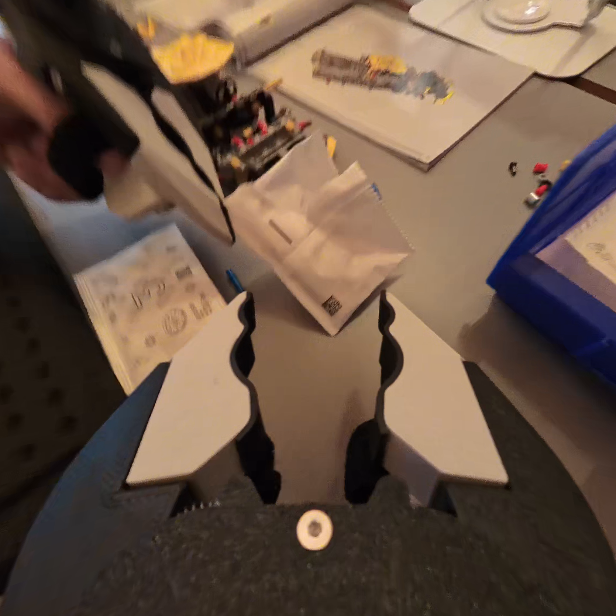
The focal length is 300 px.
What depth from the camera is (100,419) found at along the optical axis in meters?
0.175

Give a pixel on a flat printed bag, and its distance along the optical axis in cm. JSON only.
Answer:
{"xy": [150, 308], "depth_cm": 21.6}

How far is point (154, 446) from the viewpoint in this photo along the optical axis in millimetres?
67

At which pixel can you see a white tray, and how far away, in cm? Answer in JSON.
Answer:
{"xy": [522, 25], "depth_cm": 35.4}

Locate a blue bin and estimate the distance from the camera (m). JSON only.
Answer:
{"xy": [579, 316], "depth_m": 0.147}

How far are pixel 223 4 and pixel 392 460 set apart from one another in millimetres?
617

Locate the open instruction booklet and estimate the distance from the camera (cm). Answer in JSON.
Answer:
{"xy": [388, 98], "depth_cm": 32.2}

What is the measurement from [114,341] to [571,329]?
0.283 meters

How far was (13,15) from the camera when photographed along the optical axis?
0.142m

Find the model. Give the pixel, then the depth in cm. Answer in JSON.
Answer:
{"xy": [249, 132], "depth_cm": 27.6}

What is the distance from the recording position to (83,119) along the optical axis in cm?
15.9

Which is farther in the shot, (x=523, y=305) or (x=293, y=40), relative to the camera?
(x=293, y=40)

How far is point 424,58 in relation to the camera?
34.9 centimetres

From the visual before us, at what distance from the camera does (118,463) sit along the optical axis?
0.063 meters

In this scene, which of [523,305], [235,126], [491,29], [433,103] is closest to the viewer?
[523,305]

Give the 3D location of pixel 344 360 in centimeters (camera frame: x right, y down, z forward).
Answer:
(2.5, 3.6, 19.7)

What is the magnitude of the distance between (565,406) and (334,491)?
148 millimetres

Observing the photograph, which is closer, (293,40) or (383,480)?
(383,480)

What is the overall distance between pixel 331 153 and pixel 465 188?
4.83 inches

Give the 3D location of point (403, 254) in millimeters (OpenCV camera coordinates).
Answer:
(68, -37, 210)

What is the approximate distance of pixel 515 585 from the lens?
0.040 meters

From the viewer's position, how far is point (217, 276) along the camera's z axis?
237mm
